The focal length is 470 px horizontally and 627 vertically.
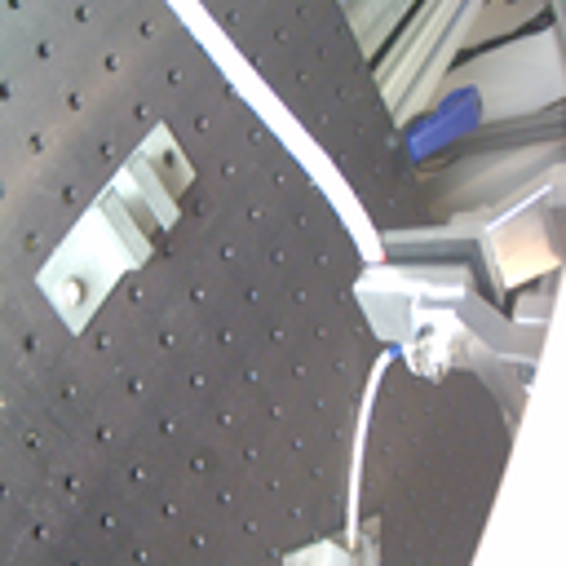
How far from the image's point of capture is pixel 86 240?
0.212m

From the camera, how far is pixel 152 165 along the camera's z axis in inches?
9.14

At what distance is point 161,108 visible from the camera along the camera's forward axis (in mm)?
237

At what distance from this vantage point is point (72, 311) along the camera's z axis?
208mm

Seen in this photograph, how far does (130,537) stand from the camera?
22.8cm

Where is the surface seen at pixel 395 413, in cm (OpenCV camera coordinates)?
(8.9, 7.3, 35.0)

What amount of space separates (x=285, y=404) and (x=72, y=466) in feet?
0.428

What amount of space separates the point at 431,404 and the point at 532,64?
755 millimetres

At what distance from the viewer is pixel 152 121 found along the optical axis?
0.234 meters

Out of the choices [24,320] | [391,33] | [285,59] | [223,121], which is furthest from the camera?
[391,33]

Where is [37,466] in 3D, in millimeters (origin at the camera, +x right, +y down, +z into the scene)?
(-116, 65, 200)

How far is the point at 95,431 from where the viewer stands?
21.8 centimetres

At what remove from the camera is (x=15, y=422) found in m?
0.194

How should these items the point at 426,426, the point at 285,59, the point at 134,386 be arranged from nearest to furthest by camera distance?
the point at 134,386, the point at 285,59, the point at 426,426

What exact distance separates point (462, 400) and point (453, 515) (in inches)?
3.30

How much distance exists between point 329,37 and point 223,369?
182 millimetres

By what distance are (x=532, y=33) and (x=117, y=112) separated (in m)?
0.917

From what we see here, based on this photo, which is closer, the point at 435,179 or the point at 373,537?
the point at 373,537

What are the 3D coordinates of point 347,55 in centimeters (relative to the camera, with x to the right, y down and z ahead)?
(4.7, -12.3, 31.6)

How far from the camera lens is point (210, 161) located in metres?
0.254

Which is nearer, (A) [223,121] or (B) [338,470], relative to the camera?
(A) [223,121]

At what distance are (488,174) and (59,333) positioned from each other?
106.7 cm

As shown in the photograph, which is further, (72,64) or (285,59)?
(285,59)
